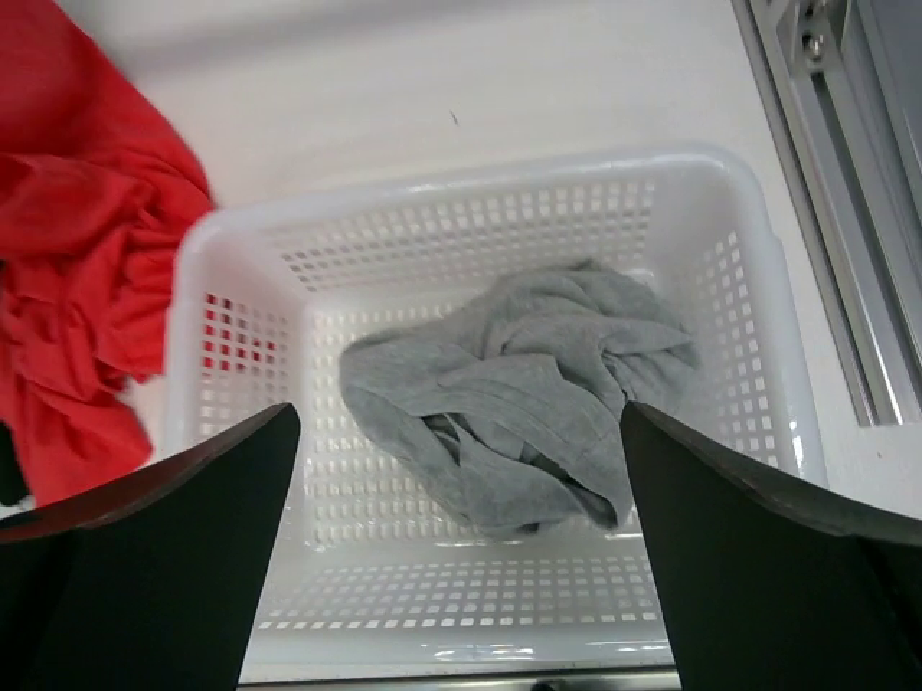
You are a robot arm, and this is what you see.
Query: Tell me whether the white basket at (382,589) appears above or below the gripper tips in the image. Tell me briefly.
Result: The white basket at (382,589) appears below the gripper tips in the image.
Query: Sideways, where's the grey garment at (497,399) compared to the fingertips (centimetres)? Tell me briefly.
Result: Approximately 2.1 centimetres right.
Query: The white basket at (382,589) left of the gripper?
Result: yep
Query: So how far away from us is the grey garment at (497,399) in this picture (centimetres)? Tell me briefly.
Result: I'd say 32.5 centimetres.
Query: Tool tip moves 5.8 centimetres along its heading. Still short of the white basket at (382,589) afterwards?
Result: nope
